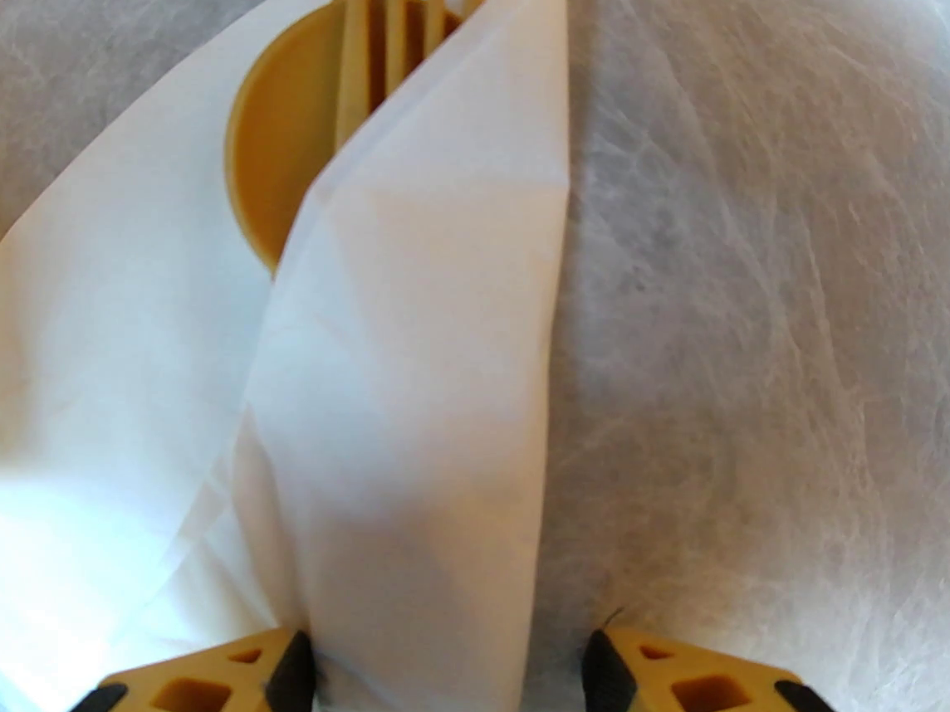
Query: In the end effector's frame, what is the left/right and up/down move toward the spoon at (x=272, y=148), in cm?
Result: 2.7 centimetres to the left / 7.8 centimetres up.
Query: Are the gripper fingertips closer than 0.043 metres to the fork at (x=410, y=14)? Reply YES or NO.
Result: NO.
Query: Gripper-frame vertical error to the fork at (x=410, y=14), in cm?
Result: 9.9 centimetres up.
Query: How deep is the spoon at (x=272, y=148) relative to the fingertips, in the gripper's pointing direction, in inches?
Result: 1.0 inches.
